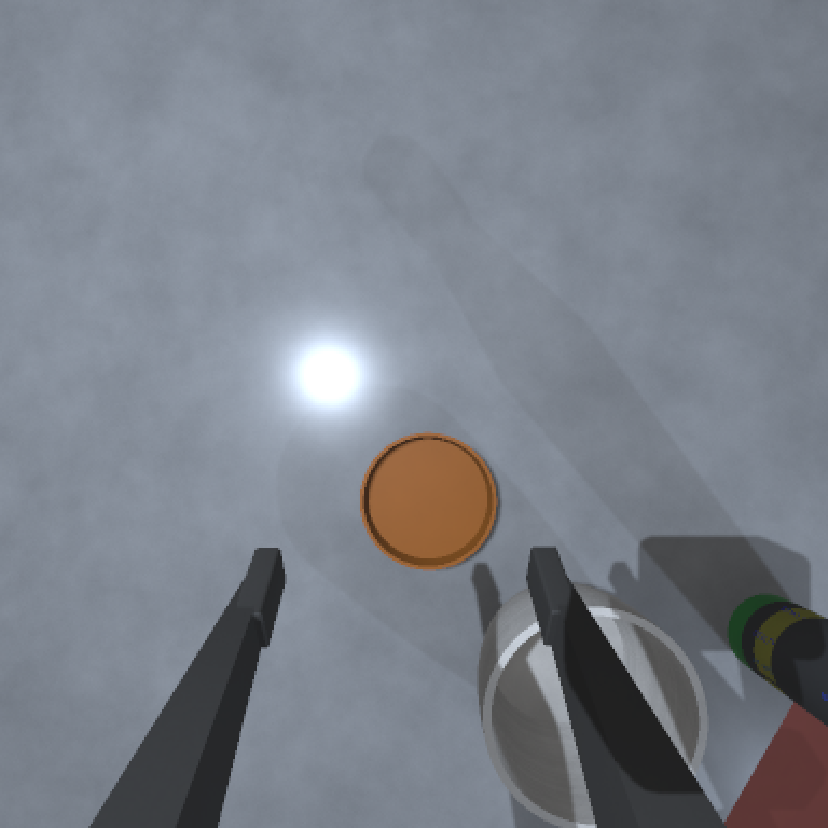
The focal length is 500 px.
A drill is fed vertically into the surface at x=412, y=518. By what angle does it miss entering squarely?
0 deg
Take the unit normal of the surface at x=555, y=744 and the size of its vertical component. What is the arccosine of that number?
77 deg
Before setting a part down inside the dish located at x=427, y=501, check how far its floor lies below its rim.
1.2 centimeters
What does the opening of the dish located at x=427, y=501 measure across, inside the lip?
8.8 centimeters
